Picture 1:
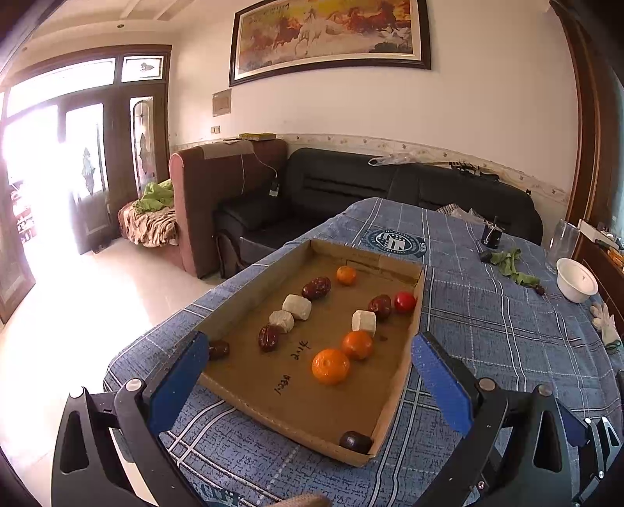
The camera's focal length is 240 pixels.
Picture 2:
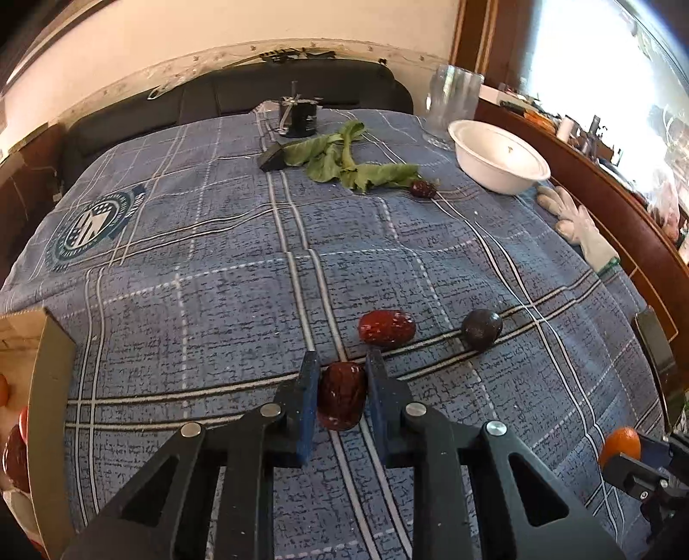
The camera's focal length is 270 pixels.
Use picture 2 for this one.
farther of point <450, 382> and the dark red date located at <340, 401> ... Point <450, 382>.
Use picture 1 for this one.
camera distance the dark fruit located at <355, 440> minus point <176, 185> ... -1.136 meters.
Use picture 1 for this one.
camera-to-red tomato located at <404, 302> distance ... 0.305 meters.
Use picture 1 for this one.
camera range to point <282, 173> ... 1.763 meters.
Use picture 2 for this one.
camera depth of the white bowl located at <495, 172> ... 0.253 meters.
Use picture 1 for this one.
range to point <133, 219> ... 1.807 meters.
